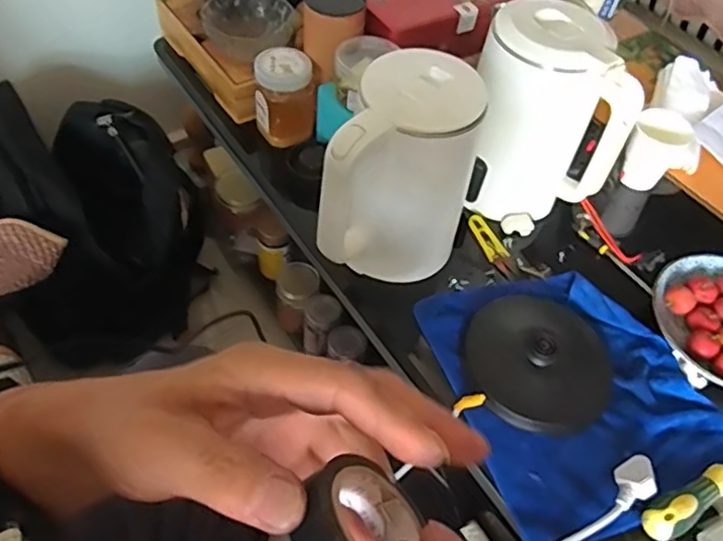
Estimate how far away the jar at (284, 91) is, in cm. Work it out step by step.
Edges: (283, 46), (287, 147)
Physical size: about 13.2 cm
Size in the image = sqrt((287 - 283)^2 + (147 - 46)^2) = 101 px
Focal length: about 610 px
Distance from the camera = focal length * physical size / size in the image = 610 * 13.2 / 101 = 79.7 cm
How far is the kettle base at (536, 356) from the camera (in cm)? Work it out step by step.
Edges: (463, 366), (611, 366)
Physical size: about 15.5 cm
Size in the image = 611 - 463 = 148 px
Distance from the camera = focal length * physical size / size in the image = 610 * 15.5 / 148 = 63.9 cm
